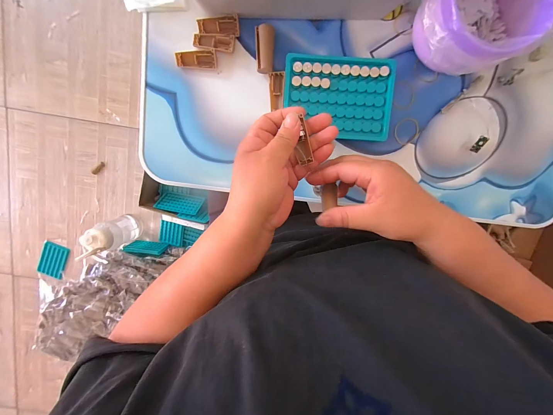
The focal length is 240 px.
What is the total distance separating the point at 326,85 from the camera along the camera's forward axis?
11.43 inches

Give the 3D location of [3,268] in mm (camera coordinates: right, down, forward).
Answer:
(-985, 219, 870)

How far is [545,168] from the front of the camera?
328 mm

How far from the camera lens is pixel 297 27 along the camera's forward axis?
29.7 centimetres

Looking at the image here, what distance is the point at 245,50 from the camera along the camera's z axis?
30.4 cm

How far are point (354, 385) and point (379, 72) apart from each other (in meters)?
0.315

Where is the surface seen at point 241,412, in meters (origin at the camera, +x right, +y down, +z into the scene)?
(-0.020, 0.121, 0.142)

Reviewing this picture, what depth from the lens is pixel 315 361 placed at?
16.9cm

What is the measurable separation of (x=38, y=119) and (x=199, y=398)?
105.7 centimetres

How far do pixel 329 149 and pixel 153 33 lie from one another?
0.262m

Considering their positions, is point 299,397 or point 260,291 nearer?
point 299,397

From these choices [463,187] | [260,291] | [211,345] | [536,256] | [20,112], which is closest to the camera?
[211,345]

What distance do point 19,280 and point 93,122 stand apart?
65.9 cm

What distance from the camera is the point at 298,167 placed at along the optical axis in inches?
10.28

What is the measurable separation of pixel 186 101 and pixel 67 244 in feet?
2.935

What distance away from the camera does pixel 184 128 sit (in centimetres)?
31.4

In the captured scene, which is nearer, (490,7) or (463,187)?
(490,7)

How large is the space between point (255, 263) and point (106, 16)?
3.193 feet

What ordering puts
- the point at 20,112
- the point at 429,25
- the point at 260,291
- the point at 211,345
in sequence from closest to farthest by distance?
1. the point at 211,345
2. the point at 260,291
3. the point at 429,25
4. the point at 20,112

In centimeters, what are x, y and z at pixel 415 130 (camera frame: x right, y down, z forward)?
(18.3, -10.2, 31.9)

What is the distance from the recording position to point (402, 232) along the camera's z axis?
0.720 ft

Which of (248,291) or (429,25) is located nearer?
(248,291)

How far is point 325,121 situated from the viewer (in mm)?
245
